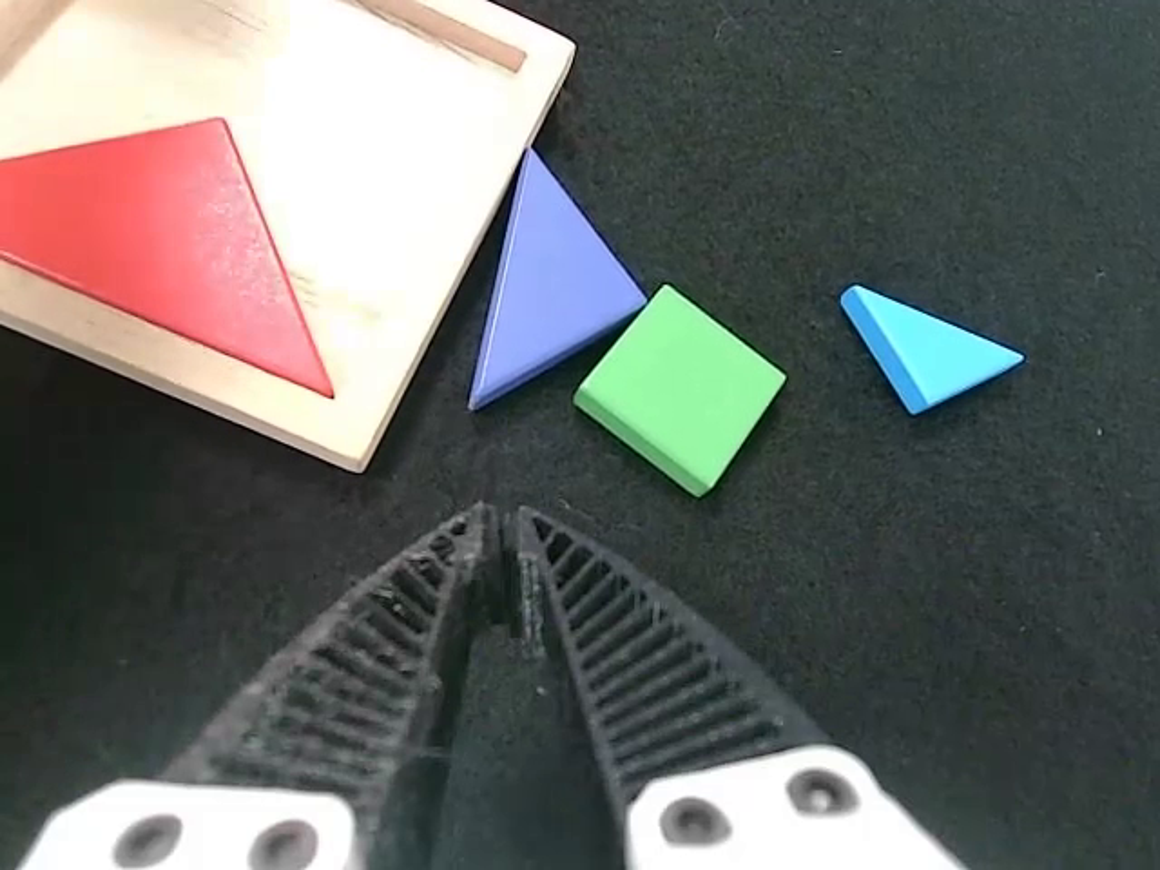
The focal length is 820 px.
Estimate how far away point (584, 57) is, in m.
0.217
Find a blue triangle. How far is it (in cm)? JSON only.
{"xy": [921, 348], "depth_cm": 19.9}
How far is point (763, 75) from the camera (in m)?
0.229
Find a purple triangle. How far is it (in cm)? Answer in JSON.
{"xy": [544, 283], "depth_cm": 18.2}
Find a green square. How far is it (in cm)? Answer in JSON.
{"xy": [684, 386], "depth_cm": 17.9}
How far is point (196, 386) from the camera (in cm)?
16.1
